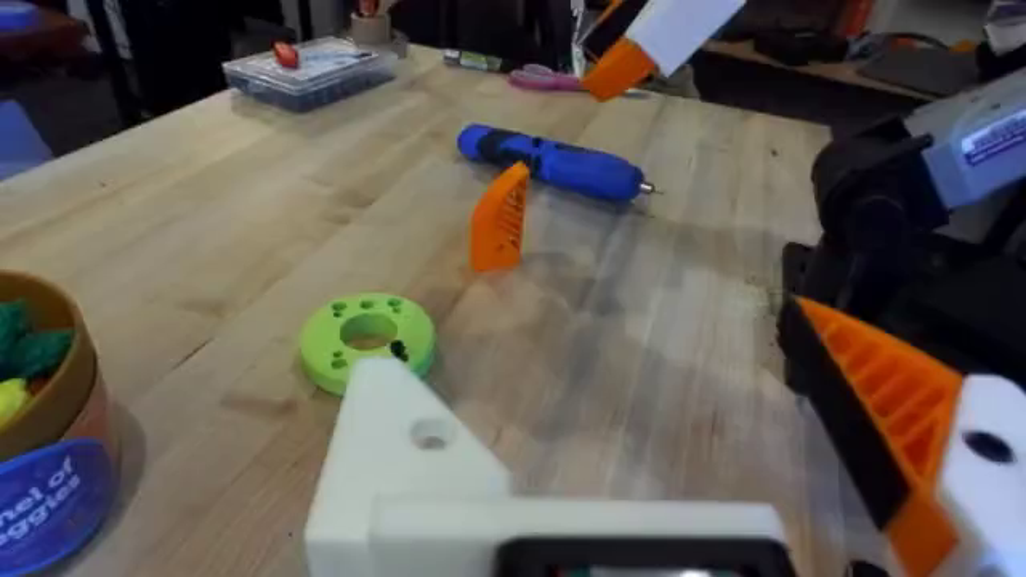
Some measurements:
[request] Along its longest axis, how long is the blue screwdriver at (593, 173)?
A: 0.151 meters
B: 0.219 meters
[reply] B
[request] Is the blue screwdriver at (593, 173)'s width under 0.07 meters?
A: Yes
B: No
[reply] A
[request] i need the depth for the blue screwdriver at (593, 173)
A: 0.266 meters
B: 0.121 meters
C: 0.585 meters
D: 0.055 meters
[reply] C
